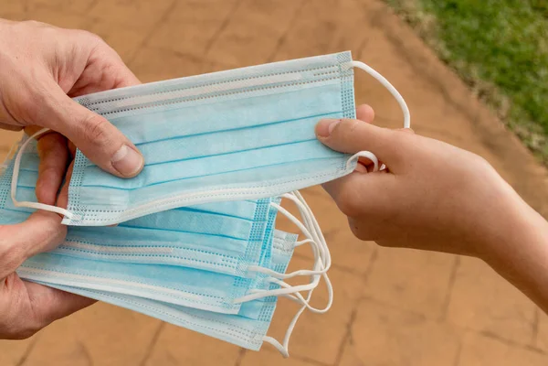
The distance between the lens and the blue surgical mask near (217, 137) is 0.512 m.
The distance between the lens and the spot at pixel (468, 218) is 0.471 m.
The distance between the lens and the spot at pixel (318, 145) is 0.498 m.
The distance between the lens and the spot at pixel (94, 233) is 0.543 m.
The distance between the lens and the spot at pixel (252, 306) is 0.539 m.
